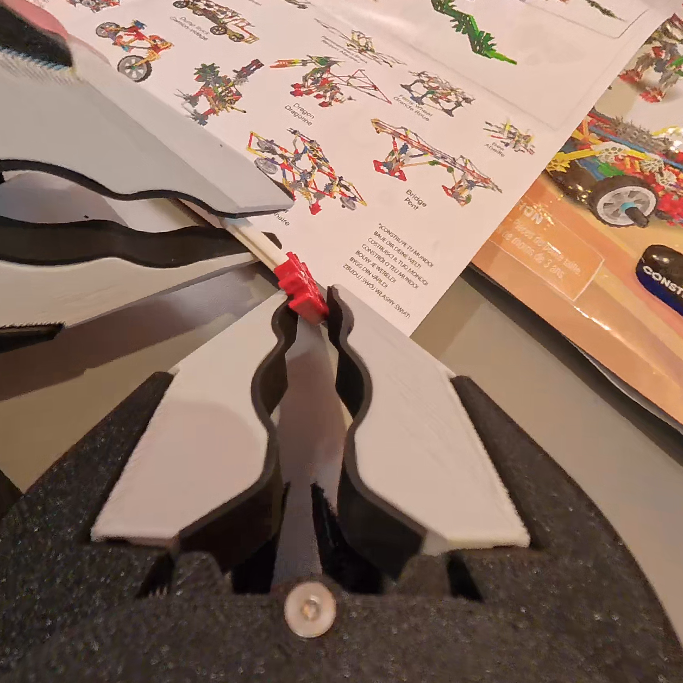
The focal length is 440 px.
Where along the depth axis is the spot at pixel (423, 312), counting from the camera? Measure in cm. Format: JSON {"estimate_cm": 16.1}
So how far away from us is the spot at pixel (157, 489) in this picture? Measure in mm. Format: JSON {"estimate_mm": 68}
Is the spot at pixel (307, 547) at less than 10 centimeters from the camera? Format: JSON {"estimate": false}
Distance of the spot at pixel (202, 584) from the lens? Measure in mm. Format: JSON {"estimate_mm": 56}
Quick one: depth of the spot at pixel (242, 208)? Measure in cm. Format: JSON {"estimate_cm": 11.2}
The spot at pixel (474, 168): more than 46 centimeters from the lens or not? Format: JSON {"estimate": false}
